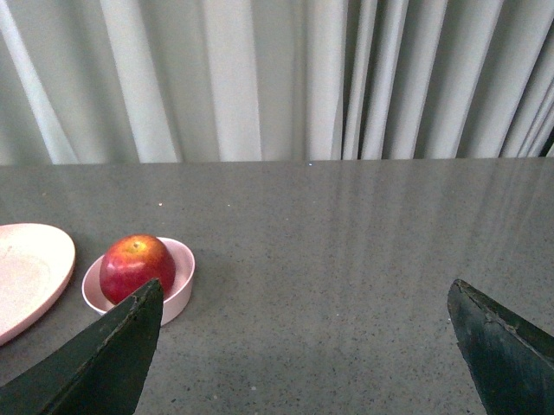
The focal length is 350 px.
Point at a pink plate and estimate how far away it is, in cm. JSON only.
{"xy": [37, 251], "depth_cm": 47.7}
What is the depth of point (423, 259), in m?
0.467
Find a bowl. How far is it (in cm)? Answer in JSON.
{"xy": [177, 297], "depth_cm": 36.9}
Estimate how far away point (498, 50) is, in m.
0.611
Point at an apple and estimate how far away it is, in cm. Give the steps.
Pixel: (139, 258)
Opposite edges: (100, 272), (174, 262)
Size in pixels = √((174 − 100)² + (272 − 262)²) = 75 px
Actual size ≈ 7.7 cm
Depth = focal length × actual size ÷ size in pixels = 350 × 7.7 ÷ 75 = 35.9 cm
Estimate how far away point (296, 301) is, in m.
0.406
